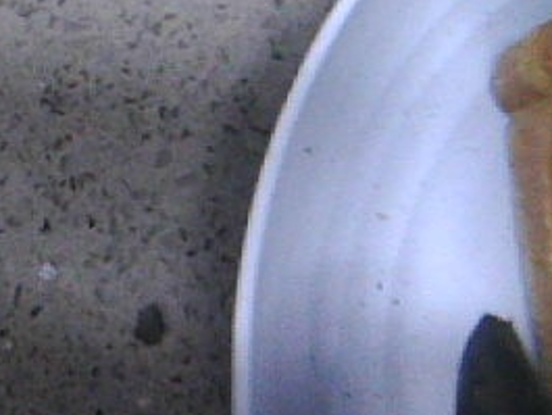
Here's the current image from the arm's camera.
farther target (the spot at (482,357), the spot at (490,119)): spot at (490,119)
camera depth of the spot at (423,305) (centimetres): 18.5
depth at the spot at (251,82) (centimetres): 19.0
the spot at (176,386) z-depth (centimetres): 17.8
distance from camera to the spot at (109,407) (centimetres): 17.5
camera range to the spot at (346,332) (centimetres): 17.7
